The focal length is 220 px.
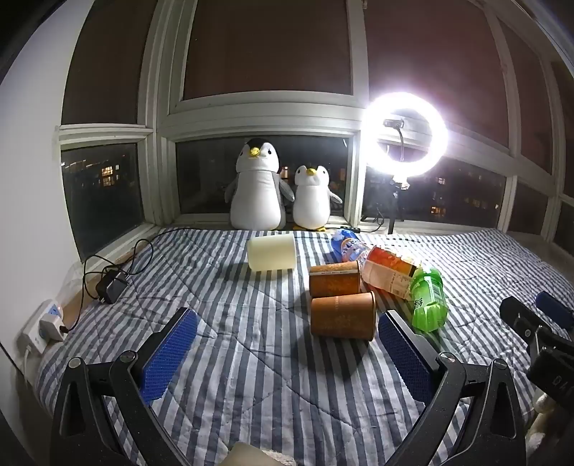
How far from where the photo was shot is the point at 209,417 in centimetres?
17.8

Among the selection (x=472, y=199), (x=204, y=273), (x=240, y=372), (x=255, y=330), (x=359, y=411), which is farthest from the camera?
(x=472, y=199)

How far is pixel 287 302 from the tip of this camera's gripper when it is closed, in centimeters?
26.0

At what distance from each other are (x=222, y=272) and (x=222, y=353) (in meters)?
0.220

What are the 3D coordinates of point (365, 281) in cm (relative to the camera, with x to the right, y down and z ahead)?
(15.5, 7.7, 41.7)

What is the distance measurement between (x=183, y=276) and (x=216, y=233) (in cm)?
23.2

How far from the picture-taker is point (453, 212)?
78.7 centimetres

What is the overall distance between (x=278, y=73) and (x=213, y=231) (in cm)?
58.1

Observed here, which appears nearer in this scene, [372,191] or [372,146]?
[372,146]

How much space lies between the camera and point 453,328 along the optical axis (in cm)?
29.0

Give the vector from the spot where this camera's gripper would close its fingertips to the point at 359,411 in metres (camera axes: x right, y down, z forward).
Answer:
(0.081, 0.156, 0.056)

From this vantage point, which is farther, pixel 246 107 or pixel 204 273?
pixel 246 107

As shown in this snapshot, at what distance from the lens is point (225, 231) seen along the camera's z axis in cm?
65.8

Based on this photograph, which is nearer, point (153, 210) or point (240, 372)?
point (240, 372)

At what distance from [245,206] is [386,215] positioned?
18.94 inches

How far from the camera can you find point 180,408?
181 mm

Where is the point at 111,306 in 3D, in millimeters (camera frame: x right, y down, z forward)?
(-352, 126, 321)

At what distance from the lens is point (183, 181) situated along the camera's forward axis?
79.0cm

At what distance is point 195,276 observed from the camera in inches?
17.43

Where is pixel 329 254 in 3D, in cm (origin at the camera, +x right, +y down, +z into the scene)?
(10.7, 2.8, 55.6)

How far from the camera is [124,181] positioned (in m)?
0.591

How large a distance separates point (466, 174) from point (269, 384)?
106.0 centimetres

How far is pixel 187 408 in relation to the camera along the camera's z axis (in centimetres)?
18.3

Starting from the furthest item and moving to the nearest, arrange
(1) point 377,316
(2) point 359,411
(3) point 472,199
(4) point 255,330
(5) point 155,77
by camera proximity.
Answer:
(3) point 472,199, (5) point 155,77, (1) point 377,316, (4) point 255,330, (2) point 359,411

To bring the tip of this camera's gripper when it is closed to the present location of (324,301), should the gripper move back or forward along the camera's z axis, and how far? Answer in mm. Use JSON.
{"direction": "forward", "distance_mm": 167}

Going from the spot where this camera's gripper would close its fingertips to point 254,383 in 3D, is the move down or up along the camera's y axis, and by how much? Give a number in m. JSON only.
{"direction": "down", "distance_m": 0.136}

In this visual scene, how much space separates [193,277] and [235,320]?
16.5 cm
